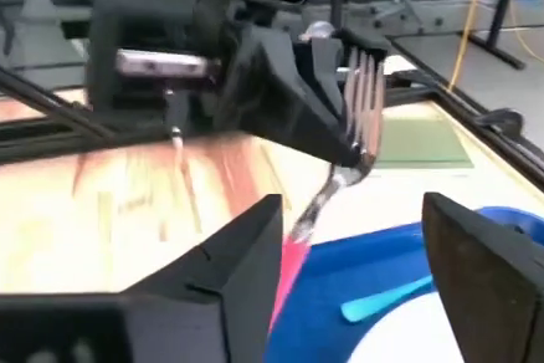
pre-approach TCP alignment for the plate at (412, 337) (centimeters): 6.2 right, then 20.1 down
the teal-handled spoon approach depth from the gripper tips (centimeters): 18.3
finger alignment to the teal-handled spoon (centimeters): 2.6 right, then 20.4 down
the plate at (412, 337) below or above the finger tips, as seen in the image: below
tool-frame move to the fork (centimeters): 1.2 right, then 0.2 up, then 11.5 forward
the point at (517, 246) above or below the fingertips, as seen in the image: below
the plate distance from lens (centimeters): 31.8
